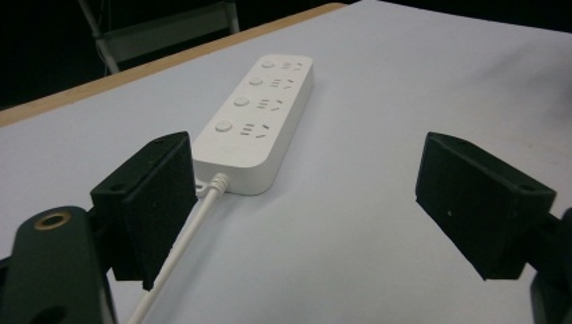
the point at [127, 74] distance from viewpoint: 0.464 metres
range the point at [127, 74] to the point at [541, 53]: 0.603 metres
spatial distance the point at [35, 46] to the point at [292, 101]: 1.601 metres
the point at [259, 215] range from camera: 0.224 metres
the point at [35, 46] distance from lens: 1.312 metres
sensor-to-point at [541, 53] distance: 0.395 metres
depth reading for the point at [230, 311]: 0.173 metres
